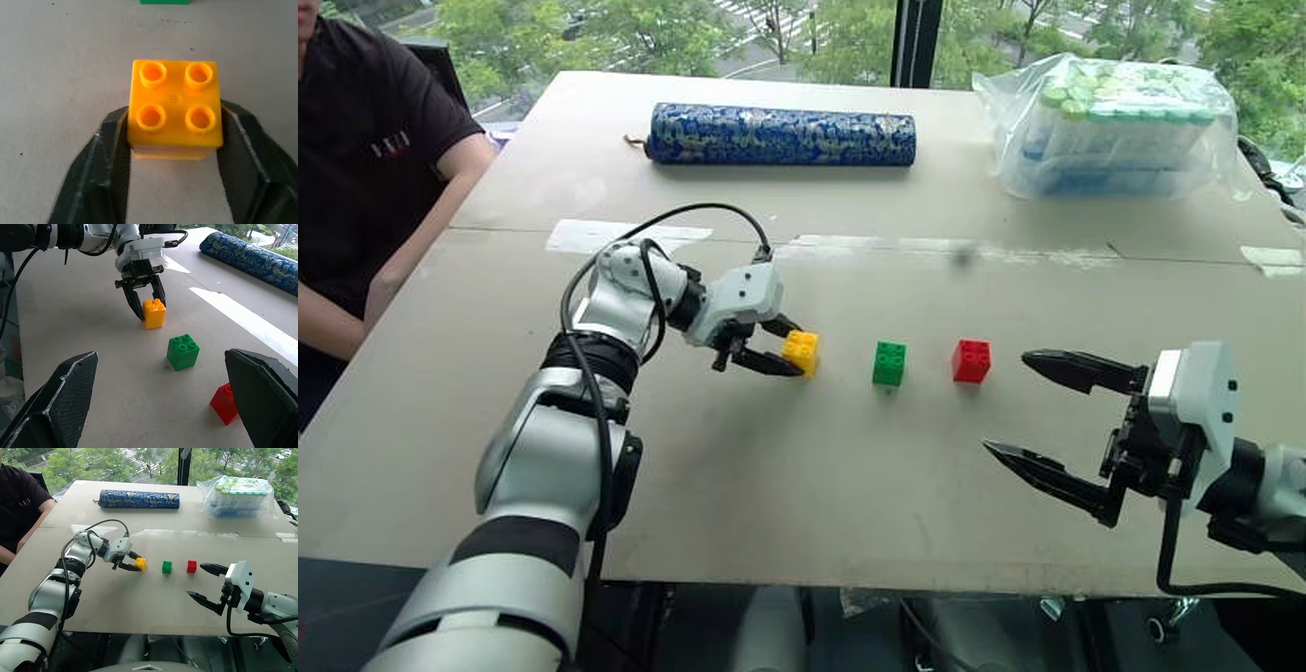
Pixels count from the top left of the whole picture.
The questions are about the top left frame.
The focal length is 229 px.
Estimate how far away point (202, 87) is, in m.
0.09
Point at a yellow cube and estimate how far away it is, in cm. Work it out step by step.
Position in the image: (175, 108)
Edge pixels: (129, 108), (221, 111)
Size in pixels = √((221 - 129)² + (111 - 108)²) = 92 px
Real size ≈ 3.4 cm
Depth = focal length × real size / size in pixels = 229 × 3.4 / 92 = 8.5 cm
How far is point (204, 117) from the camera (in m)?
0.08
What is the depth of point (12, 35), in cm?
15.1
